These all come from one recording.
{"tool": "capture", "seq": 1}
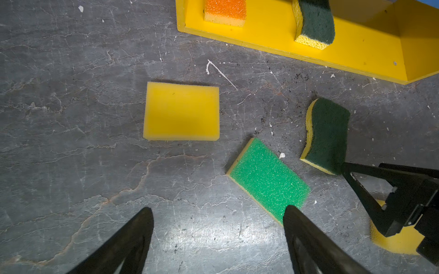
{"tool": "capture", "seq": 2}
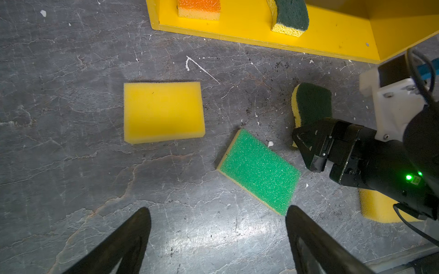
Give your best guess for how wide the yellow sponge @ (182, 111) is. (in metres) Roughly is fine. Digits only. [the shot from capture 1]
0.10
